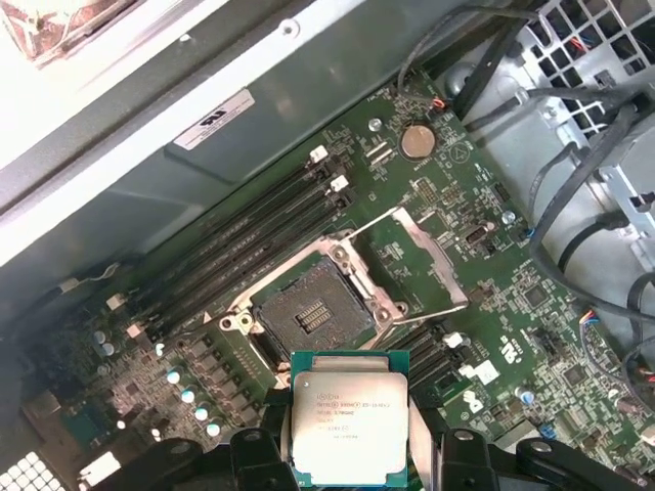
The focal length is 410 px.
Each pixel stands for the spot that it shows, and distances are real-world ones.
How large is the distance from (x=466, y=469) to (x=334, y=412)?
0.063 m

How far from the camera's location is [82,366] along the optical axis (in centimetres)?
25.8

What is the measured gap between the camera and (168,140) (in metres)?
0.102

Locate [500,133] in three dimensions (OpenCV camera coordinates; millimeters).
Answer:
(115, -77, 265)

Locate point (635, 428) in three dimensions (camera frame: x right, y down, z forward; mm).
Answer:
(203, 117, 264)

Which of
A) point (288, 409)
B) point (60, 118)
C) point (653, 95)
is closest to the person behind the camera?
point (60, 118)

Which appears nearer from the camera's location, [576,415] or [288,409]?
[288,409]

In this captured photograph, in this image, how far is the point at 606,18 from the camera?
7.64 inches

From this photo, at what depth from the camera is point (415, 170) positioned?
0.252m

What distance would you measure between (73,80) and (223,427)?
0.247 metres

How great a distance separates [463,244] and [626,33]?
13.2cm

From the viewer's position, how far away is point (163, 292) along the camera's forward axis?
25.4 cm

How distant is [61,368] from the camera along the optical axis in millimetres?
258

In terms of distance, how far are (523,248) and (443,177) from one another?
68 millimetres

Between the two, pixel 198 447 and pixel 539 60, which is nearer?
pixel 198 447

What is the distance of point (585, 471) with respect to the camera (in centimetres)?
9.2

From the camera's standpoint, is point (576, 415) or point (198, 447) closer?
point (198, 447)

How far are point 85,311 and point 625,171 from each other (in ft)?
0.994

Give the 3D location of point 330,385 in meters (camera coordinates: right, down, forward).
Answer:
(0.001, 0.049, 0.146)

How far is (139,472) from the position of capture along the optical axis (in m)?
0.091

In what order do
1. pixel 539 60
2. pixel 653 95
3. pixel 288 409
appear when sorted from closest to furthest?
pixel 288 409
pixel 653 95
pixel 539 60

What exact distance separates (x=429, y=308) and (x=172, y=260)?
0.542ft

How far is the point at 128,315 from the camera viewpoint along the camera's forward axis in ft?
0.788
